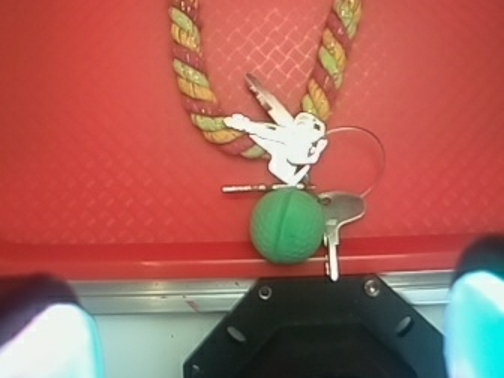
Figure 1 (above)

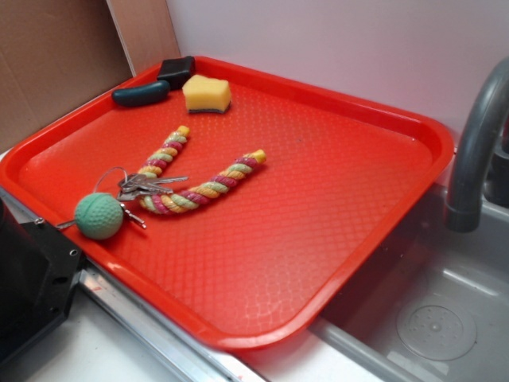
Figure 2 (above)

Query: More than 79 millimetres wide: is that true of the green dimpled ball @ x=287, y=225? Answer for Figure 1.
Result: No
